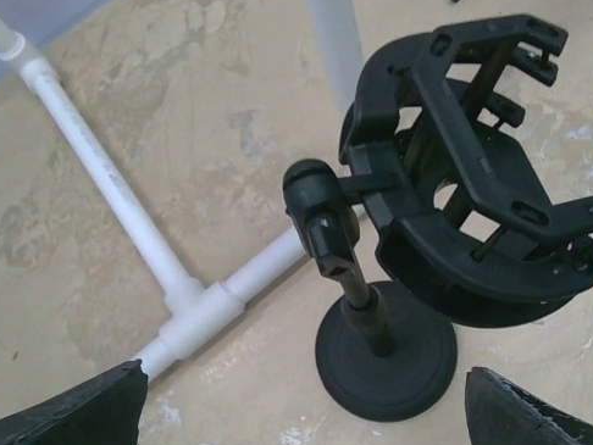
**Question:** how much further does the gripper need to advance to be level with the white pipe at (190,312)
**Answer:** 0.187 meters.

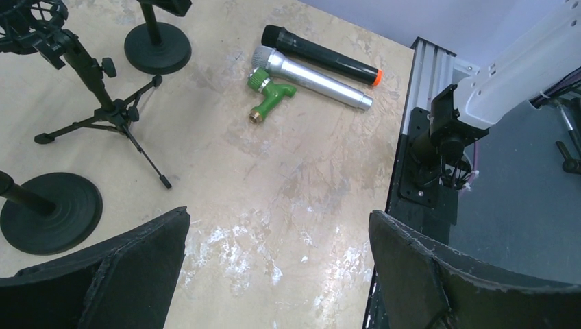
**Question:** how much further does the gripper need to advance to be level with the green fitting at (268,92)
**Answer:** 0.359 meters.

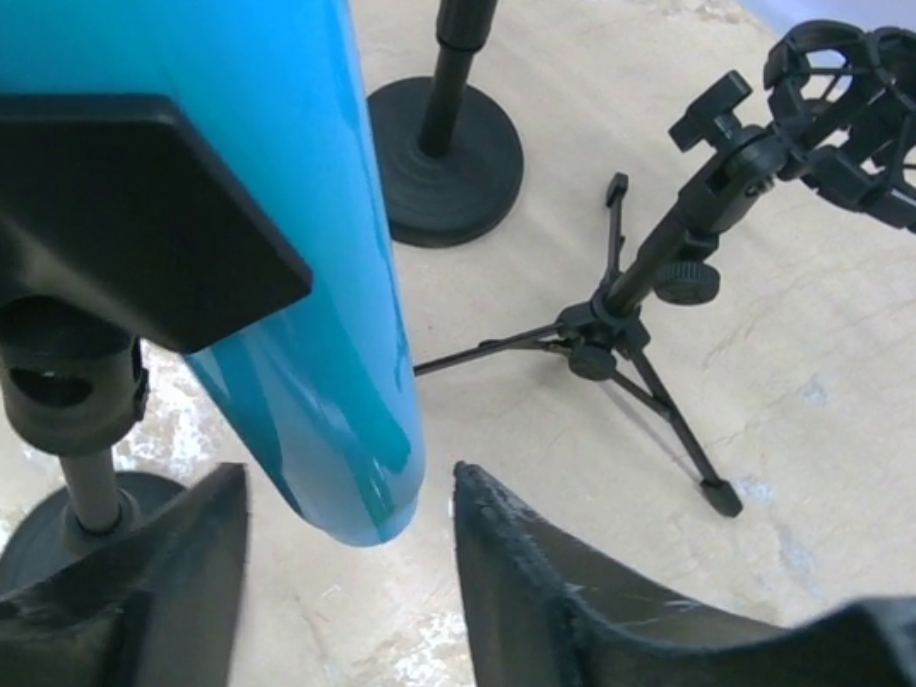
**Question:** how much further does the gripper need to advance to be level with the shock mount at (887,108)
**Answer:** 0.145 meters.

